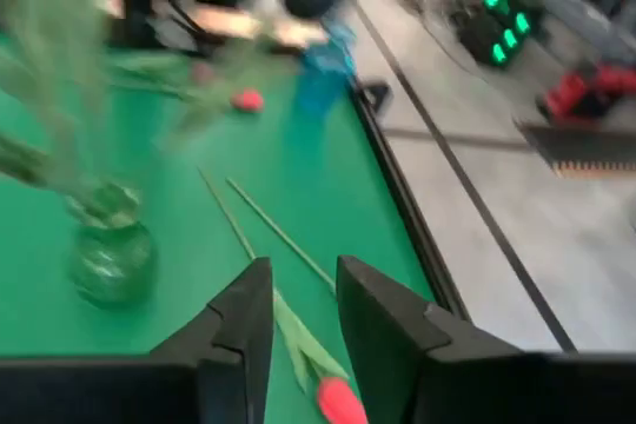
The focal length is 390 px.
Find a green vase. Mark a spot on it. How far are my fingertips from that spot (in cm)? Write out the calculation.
Where the fingertips would meet: at (298, 274), depth ≈ 10.9 cm
Green vase: at (114, 254), depth ≈ 29.5 cm
Ahead = object depth - fingertip depth = 29.5 - 10.9 = 18.6 cm
Right of the fingertips ≈ -12.3 cm
Down from the fingertips ≈ 1.7 cm
Total distance = √(ahead² + right² + down²) = √(18.6² + (-12.3)² + 1.7²) = 22.4 cm
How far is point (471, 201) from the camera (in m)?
2.00
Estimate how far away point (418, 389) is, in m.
0.06
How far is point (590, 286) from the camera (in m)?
1.80
